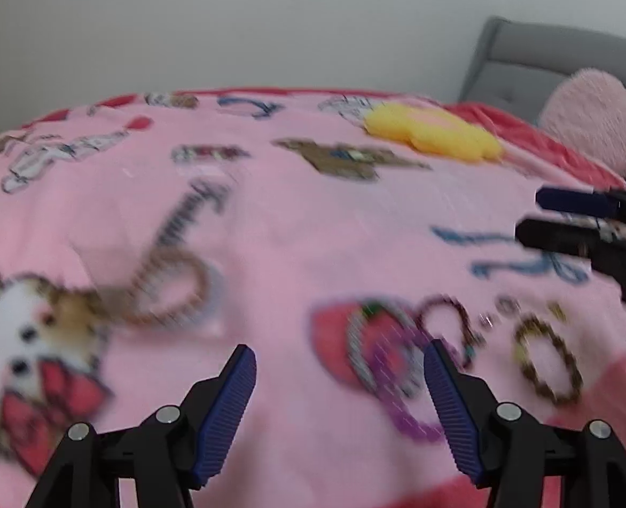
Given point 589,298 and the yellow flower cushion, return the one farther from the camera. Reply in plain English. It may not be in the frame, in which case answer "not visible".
Depth comparison of point 589,298 and the yellow flower cushion: the farther is the yellow flower cushion.

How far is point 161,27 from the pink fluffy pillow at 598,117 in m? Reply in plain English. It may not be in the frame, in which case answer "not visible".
The 3D distance between point 161,27 and the pink fluffy pillow at 598,117 comes to 1.520 metres.

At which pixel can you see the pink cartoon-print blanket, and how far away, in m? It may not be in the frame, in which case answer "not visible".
294,211, 0.318 metres

